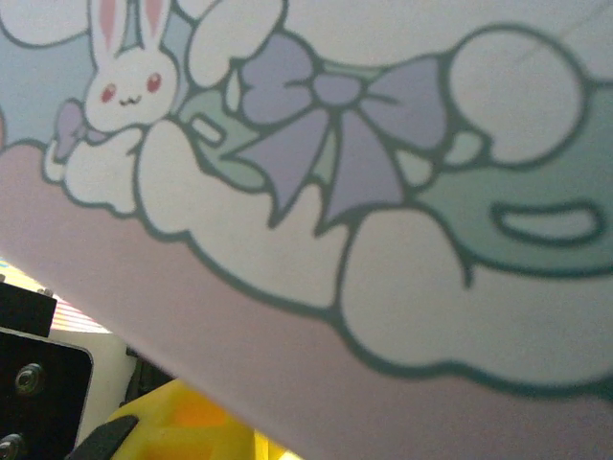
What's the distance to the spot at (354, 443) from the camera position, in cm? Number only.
5.0

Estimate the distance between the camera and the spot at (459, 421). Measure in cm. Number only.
4.7

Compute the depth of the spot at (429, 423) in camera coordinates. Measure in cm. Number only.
4.8

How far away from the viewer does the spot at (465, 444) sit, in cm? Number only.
4.6

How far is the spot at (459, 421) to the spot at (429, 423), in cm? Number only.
0.4

